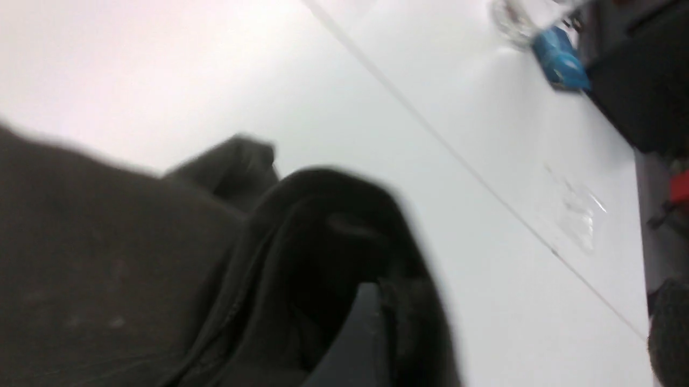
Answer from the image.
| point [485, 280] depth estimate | 0.32 m |
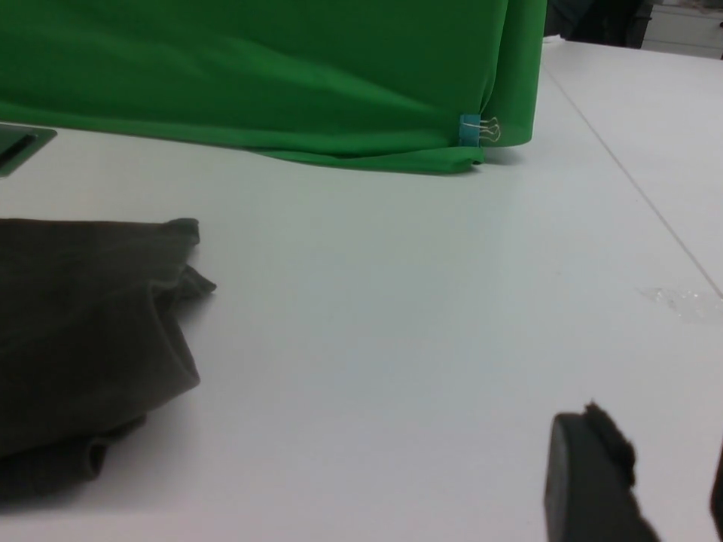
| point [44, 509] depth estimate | 0.30 m |
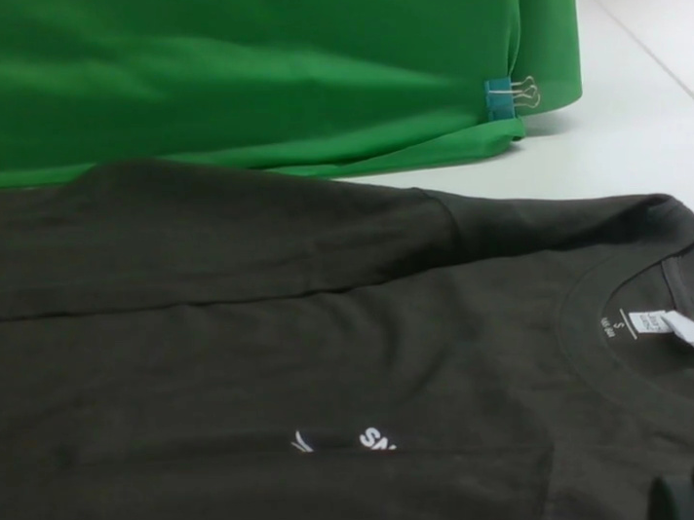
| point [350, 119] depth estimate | 0.68 m |
